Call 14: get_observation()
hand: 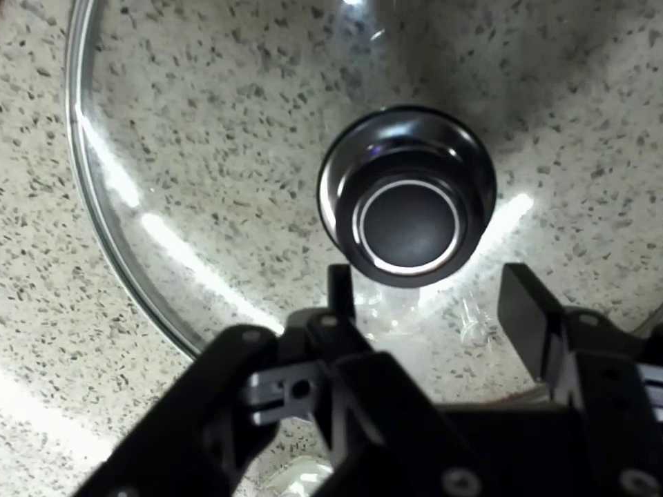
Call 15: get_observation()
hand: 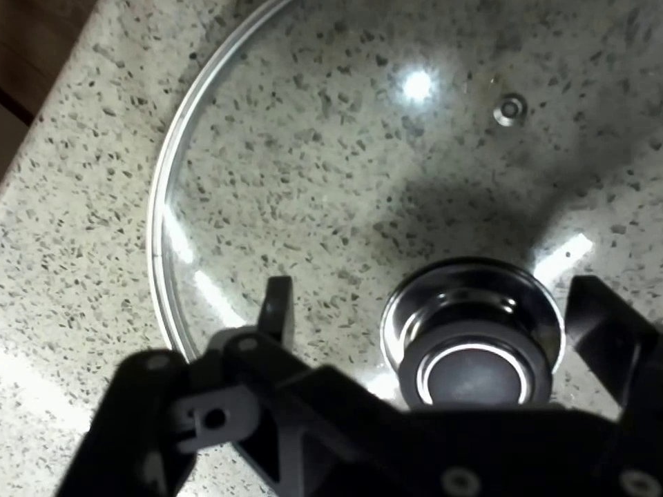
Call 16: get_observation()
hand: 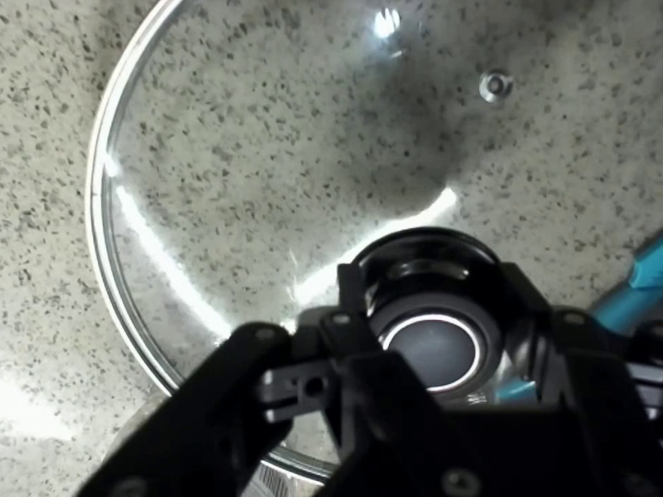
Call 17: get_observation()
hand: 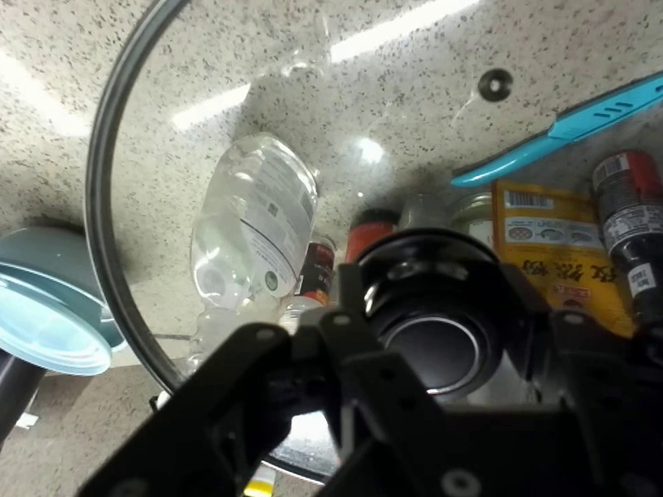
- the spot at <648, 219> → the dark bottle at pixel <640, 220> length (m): 0.005
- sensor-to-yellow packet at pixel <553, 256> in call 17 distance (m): 0.414
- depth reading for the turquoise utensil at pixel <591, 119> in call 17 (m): 0.391
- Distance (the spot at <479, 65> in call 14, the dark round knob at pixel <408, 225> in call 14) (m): 0.073
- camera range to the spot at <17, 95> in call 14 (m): 0.210
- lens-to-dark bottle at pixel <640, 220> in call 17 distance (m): 0.371
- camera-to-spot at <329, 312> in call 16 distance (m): 0.133
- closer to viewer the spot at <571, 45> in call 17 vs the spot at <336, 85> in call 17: spot at <571, 45> in call 17
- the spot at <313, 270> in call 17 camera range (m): 0.543
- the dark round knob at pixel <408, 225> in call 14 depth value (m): 0.157
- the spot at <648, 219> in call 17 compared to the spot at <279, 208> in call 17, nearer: spot at <648, 219> in call 17
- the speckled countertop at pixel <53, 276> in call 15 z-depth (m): 0.246
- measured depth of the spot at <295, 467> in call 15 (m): 0.098
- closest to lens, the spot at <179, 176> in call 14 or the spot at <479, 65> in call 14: spot at <479, 65> in call 14
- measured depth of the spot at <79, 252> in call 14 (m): 0.239
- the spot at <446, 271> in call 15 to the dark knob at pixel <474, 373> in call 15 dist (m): 0.036
